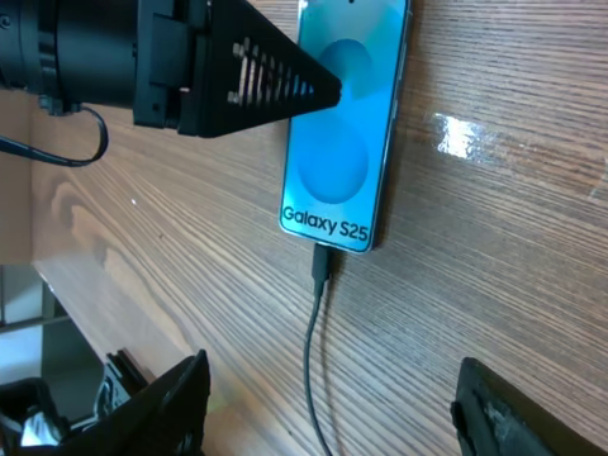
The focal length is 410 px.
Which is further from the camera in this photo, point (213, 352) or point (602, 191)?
point (213, 352)

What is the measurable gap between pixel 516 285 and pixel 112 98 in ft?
0.687

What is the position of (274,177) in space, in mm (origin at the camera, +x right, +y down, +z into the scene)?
(-21, -36, 301)

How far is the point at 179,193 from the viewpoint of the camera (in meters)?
0.396

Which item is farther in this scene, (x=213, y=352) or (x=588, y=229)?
(x=213, y=352)

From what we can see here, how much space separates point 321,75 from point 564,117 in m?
0.118

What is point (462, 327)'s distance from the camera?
210 millimetres

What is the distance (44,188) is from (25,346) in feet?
5.996

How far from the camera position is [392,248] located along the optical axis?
236 millimetres

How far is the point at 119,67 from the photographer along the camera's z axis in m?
0.185

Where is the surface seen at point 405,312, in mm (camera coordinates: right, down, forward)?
(59, 49, 233)

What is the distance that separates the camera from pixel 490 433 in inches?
2.90

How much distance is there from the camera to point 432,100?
0.211 m

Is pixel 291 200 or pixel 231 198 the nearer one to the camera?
pixel 291 200

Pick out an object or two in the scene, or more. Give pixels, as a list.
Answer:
- charger cable (307, 367)

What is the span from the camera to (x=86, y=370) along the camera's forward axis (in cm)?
235.3

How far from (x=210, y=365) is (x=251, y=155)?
0.660 ft

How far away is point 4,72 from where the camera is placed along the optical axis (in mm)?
181
